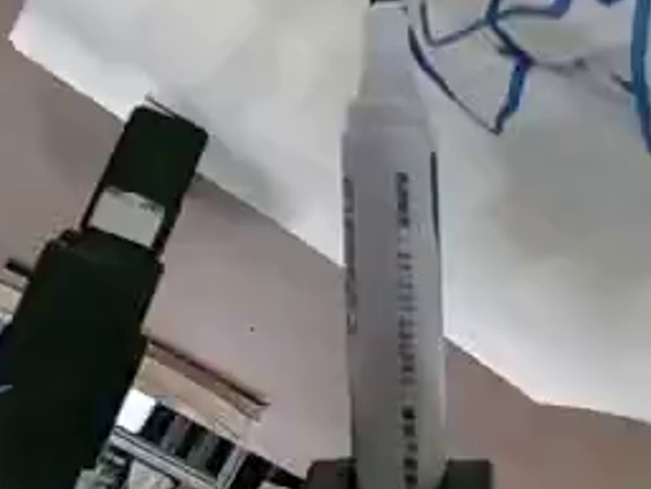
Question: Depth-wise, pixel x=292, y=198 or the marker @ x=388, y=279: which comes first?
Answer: Going with the marker @ x=388, y=279.

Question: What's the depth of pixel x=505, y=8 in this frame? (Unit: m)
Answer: Somewhere near 0.141 meters.

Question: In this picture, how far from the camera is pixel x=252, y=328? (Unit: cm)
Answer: Maybe 54.0 centimeters.

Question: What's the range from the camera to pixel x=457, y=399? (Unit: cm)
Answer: Roughly 44.1 centimeters.

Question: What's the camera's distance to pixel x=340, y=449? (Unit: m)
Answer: Maybe 0.840 meters.

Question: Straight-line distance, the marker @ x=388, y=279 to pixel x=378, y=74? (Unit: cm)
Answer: Looks like 2.9 centimeters.

